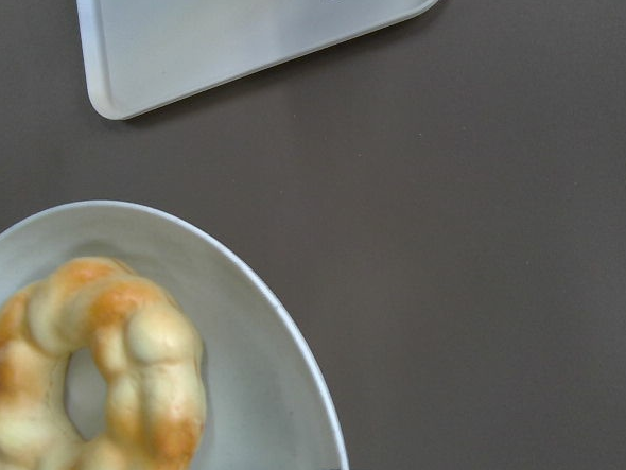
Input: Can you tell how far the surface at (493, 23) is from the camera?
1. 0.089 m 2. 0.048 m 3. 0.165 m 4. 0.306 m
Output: 4
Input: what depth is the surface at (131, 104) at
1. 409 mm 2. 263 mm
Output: 1
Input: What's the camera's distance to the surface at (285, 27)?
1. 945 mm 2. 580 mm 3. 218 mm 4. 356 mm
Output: 4
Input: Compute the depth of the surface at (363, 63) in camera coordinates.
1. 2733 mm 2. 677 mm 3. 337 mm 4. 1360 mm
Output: 3
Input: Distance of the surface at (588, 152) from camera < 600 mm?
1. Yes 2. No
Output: 1
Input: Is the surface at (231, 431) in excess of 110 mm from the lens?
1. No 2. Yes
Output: 2
